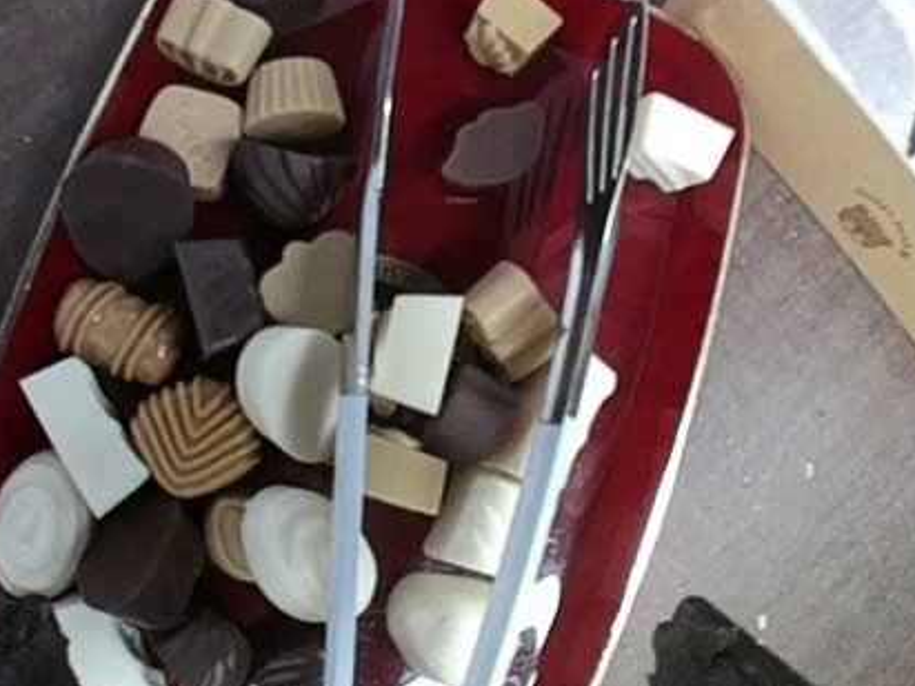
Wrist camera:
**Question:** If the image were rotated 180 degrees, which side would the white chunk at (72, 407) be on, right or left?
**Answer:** right

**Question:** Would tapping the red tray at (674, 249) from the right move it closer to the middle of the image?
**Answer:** yes

